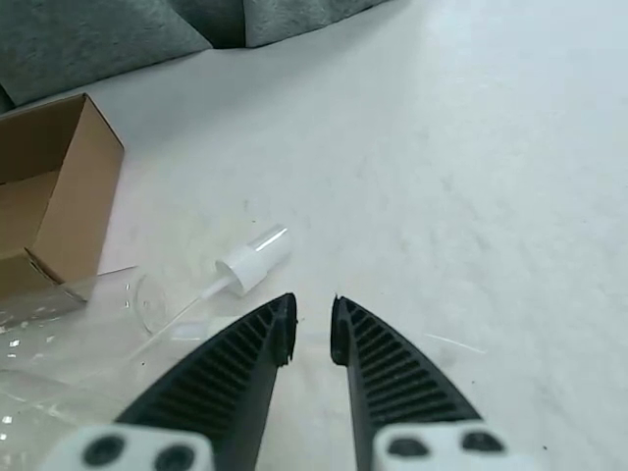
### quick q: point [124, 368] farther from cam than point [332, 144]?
no

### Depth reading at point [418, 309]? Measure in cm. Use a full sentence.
The distance from the camera to point [418, 309] is 21.6 centimeters.

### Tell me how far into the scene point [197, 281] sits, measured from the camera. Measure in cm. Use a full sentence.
In camera coordinates, point [197, 281] has a depth of 25.7 centimeters.

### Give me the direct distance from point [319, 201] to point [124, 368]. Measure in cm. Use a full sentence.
Going straight from point [319, 201] to point [124, 368] covers 14.3 centimeters.

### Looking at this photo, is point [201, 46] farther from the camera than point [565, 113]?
yes

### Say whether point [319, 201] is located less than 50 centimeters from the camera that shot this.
yes

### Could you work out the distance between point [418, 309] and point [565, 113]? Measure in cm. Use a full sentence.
The segment joining point [418, 309] and point [565, 113] has a length of 17.2 centimeters.

